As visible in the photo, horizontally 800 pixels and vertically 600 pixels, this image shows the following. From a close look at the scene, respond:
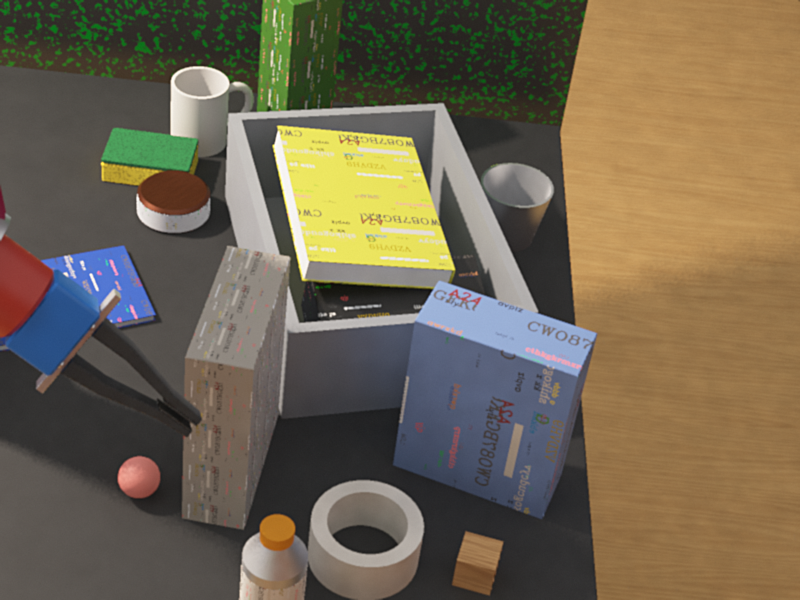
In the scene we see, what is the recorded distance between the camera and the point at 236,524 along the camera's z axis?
1.458 metres

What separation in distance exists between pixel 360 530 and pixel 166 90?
30.58 inches

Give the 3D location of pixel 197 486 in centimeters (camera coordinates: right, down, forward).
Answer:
(-19.0, 17.5, 143.1)

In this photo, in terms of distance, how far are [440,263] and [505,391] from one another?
9.21 inches

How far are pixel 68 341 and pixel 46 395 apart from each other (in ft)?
1.768

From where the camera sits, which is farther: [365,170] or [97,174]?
[97,174]

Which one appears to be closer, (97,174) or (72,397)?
(72,397)

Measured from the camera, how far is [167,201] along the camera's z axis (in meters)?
1.775

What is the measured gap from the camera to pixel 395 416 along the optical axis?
159.9 centimetres

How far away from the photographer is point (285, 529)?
4.306 ft

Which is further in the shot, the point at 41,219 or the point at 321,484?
the point at 41,219

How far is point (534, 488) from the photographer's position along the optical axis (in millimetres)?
1489

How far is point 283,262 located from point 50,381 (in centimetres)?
40.1

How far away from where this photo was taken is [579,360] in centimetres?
139.9

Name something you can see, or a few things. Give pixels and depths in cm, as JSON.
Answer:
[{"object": "sponge", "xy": [146, 155], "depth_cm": 184.0}, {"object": "block", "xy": [477, 563], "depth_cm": 141.4}]

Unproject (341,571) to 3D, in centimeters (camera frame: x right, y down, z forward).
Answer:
(-5.3, 24.8, 139.4)

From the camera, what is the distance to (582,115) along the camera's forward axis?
3.565m

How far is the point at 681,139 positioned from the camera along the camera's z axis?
353.3 centimetres
